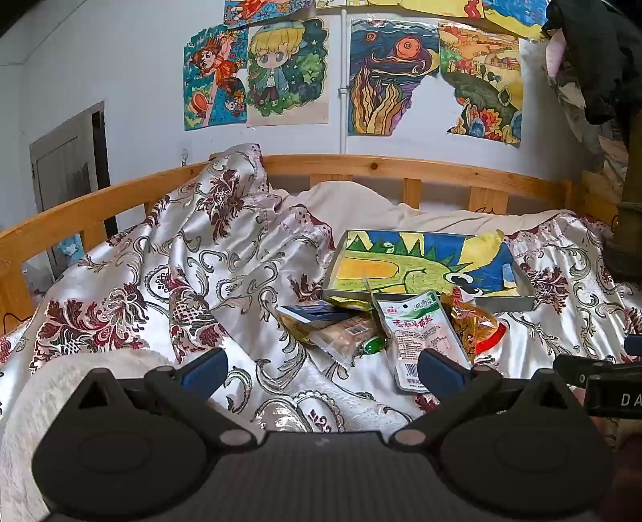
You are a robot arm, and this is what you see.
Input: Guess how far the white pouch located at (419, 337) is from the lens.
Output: Looking through the camera, the white pouch located at (419, 337) is about 365 mm away.
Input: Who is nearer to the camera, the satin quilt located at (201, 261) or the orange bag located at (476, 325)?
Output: Comparing how far the satin quilt located at (201, 261) and the orange bag located at (476, 325) are from the camera, the nearer is the orange bag.
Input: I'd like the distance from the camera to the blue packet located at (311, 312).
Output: The z-distance from the camera to the blue packet located at (311, 312) is 342 mm.
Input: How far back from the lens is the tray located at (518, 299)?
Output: The tray located at (518, 299) has a depth from the camera of 392 mm.
